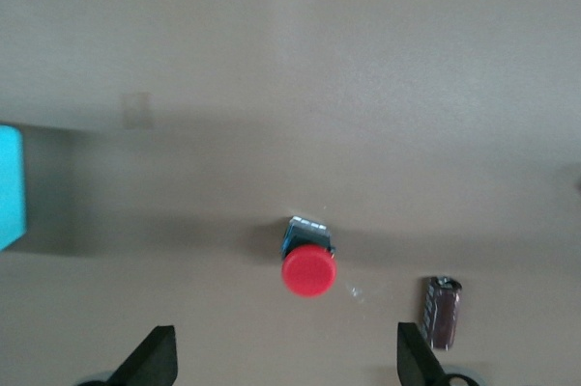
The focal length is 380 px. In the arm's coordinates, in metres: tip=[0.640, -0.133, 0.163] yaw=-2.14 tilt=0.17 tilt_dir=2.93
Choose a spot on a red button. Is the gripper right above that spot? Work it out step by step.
Red button: at (310, 268)
Going straight down, the gripper lands at: (289, 218)
Offset right in the picture ≈ 0.015 m
Offset up in the picture ≈ -0.014 m
Picture right, in the arm's axes = (cos(yaw), sin(yaw)) = (cos(-2.14), sin(-2.14)) = (-0.539, -0.842)
Picture up, in the arm's axes = (-sin(yaw), cos(yaw)) = (0.842, -0.539)
Move = offset right * picture right + offset up * picture up = 0.015 * (-0.539, -0.842) + (-0.014) * (0.842, -0.539) = (-0.020, -0.005) m
New position = tip + move = (0.640, -0.133) + (-0.020, -0.005) = (0.620, -0.138) m
Distance to move = sqrt((-0.020)^2 + (-0.005)^2) = 0.021 m
Lined up (within 0.02 m)? 0.021 >= 0.02, so no
